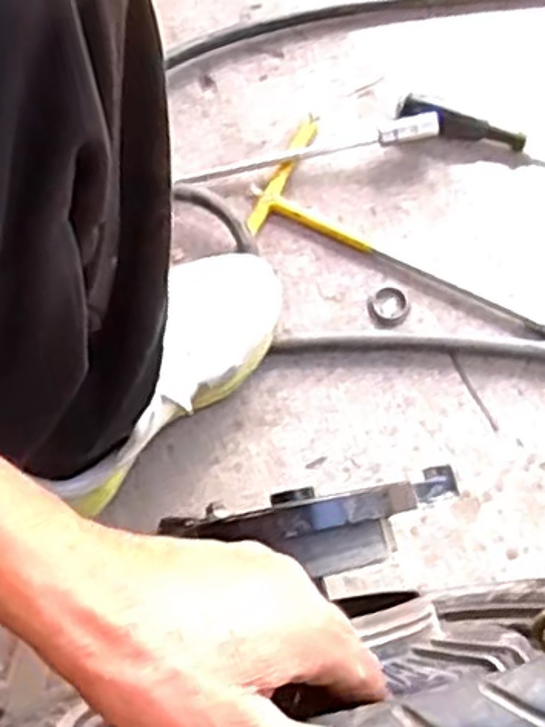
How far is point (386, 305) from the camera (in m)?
0.748
